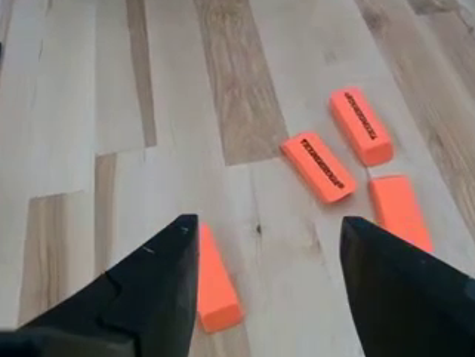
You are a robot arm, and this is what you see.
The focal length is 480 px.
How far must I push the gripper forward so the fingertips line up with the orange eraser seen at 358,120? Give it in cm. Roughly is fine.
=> 21 cm
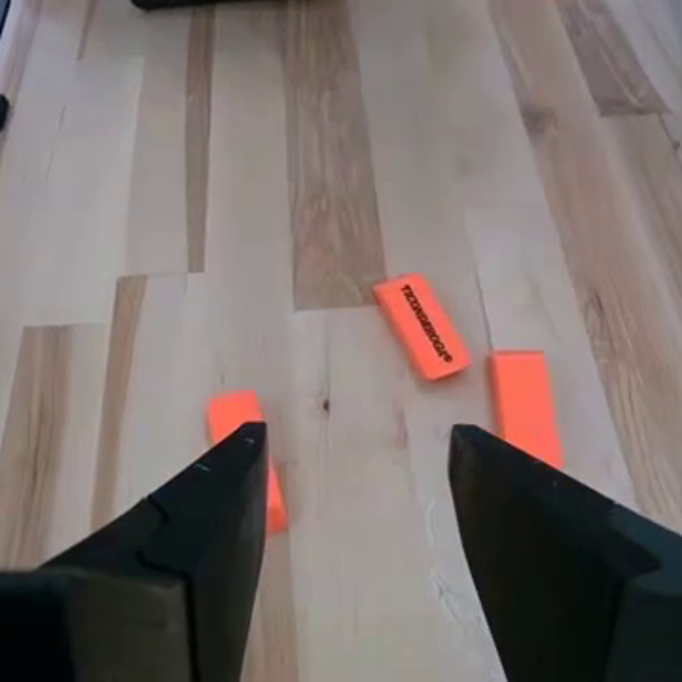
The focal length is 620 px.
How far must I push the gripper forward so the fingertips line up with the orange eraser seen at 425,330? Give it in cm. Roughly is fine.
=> 16 cm
